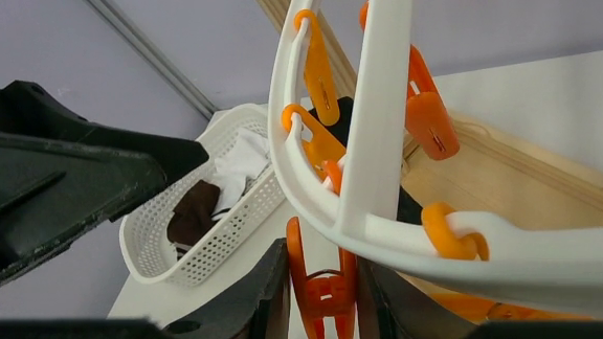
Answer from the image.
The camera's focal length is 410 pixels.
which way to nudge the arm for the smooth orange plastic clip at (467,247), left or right Right, judging by the image.
